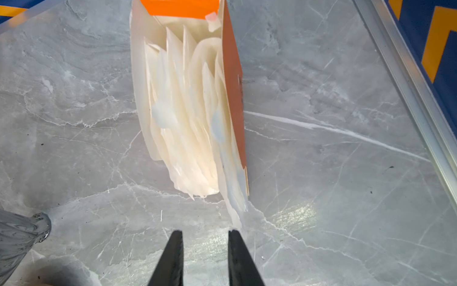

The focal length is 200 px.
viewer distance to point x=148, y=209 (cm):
23.5
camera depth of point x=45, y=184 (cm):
24.2
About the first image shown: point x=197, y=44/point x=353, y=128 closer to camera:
point x=197, y=44
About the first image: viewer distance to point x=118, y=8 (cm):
24.1
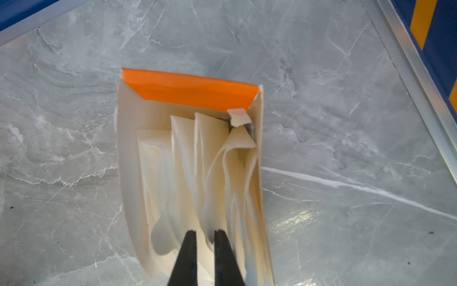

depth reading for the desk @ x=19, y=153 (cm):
20.3
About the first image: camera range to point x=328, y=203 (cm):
22.5
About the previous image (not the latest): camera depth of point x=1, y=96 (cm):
24.7
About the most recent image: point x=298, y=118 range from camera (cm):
20.0
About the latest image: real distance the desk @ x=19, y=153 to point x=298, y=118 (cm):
29.4
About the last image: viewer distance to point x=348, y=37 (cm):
19.9
